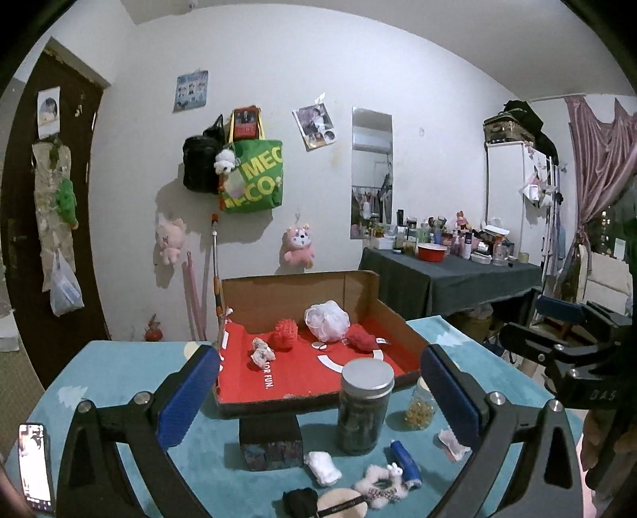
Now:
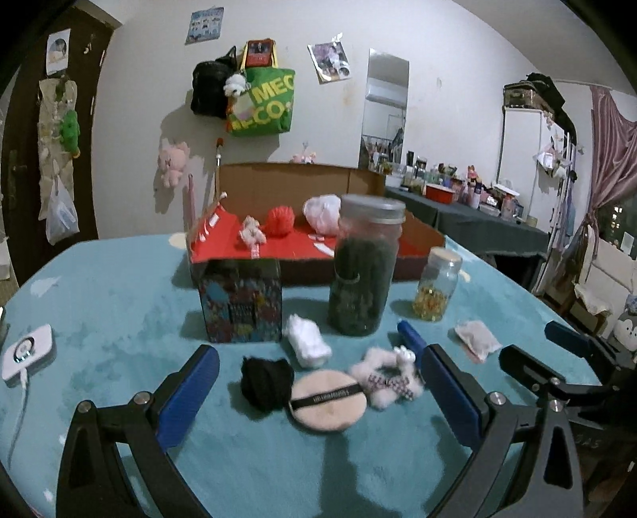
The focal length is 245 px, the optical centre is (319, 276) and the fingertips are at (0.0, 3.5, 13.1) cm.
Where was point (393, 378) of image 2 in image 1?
[386, 489]
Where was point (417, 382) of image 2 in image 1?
[403, 489]
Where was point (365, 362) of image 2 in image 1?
[366, 479]
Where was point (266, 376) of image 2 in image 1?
[302, 504]
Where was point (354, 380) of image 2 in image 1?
[359, 493]
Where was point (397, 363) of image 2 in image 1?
[389, 477]
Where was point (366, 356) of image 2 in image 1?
[366, 474]
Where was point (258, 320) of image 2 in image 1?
[286, 458]
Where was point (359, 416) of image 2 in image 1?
[362, 515]
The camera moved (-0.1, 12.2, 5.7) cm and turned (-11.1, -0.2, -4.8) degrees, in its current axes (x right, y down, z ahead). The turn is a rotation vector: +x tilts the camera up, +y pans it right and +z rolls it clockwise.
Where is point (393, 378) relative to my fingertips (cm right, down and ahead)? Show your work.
In image 1: (386, 489)
Lens distortion: too large to triangulate
Depth ≈ 16.9 cm
Right of the camera ≈ 5.7 cm
Down from the camera ≈ 7.8 cm
Offset = (right, down, depth) - fingertips = (5.7, 7.8, 16.9) - (0.0, 3.5, 13.1) = (5.7, 4.3, 3.8) cm
If I closed now, would that point be between the fingertips? no
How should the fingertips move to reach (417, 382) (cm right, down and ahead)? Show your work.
In image 1: (403, 489)
Lens distortion: too large to triangulate
Depth ≈ 16.7 cm
Right of the camera ≈ 7.7 cm
Down from the camera ≈ 8.2 cm
Offset = (right, down, depth) - fingertips = (7.7, 8.2, 16.7) - (0.0, 3.5, 13.1) = (7.7, 4.7, 3.6) cm
If I closed now, would that point be between the fingertips? no
